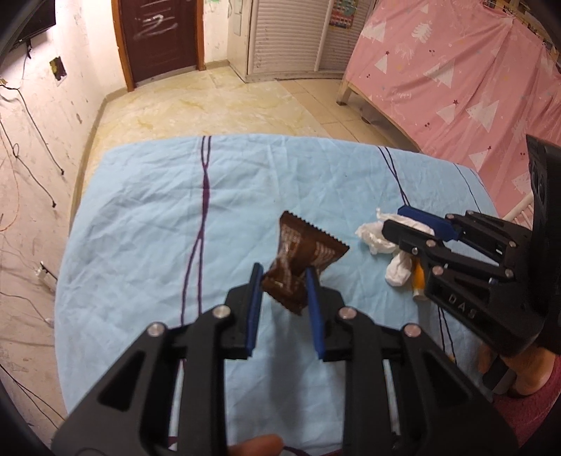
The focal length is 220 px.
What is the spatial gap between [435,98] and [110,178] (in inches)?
62.33

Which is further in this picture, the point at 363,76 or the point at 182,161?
the point at 363,76

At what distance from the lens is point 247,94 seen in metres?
1.629

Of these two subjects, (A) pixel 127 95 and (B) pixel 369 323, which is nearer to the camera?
(B) pixel 369 323

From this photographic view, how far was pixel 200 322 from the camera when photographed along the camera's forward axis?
0.228 feet

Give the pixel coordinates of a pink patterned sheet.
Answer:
[473,81]

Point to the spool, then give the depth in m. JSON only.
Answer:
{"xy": [418, 280], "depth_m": 0.153}

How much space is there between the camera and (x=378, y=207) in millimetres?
198

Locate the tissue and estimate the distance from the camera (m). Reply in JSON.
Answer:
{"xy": [377, 236], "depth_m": 0.166}

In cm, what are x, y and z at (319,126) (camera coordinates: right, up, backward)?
(26.6, 71.8, -150.3)

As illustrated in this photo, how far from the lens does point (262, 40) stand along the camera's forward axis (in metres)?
1.389

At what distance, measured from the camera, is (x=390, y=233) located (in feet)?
0.517

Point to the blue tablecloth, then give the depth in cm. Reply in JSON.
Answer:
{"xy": [147, 224], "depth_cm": 15.4}

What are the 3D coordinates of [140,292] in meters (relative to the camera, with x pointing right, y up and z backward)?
(-0.106, -0.052, -0.128)

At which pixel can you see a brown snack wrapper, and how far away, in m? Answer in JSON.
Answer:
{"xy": [301, 259], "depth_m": 0.118}

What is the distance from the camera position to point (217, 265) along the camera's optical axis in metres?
0.150

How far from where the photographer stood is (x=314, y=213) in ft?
0.601

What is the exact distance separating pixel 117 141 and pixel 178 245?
171.9 centimetres

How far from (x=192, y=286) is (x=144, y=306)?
42 millimetres

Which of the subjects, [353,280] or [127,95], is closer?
[353,280]

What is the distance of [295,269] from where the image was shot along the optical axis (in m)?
0.115

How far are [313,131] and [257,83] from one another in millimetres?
858
